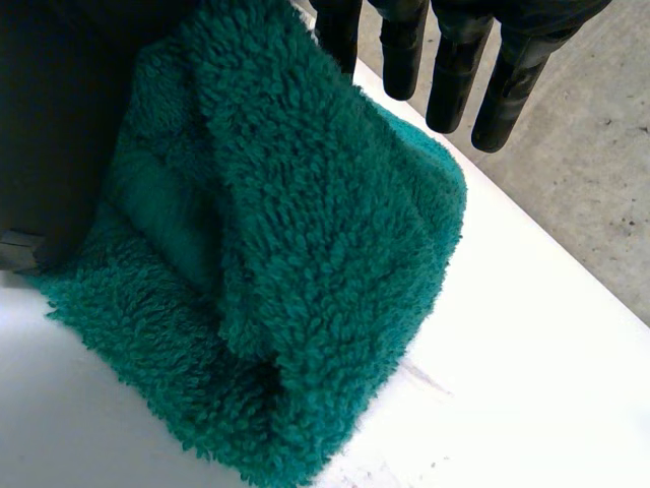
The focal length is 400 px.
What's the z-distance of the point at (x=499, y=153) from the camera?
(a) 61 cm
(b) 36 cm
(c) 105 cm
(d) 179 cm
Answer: a
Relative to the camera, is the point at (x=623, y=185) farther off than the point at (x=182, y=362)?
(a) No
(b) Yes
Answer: b
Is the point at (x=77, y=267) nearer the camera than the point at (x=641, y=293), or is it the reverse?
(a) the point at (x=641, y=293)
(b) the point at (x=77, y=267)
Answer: b
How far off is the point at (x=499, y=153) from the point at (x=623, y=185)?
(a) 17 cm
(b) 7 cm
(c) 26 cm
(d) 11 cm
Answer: a
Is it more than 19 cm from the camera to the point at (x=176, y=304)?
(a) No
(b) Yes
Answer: a
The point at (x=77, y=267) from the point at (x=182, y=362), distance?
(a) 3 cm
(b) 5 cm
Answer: a
